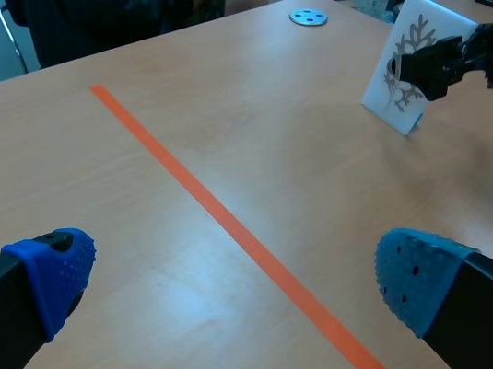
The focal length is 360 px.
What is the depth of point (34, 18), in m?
0.795
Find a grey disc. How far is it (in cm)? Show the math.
Position in the image: (308, 17)
Edge pixels: (289, 17), (327, 17)
Span in the image = 327 − 289 = 38 px
Real span ≈ 7.8 cm
Distance from the camera = focal length × real span ÷ span in the image = 360 × 7.8 ÷ 38 = 73.9 cm
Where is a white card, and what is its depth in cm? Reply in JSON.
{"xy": [385, 95], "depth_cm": 50.5}
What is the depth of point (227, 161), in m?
0.450
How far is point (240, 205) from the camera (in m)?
0.404
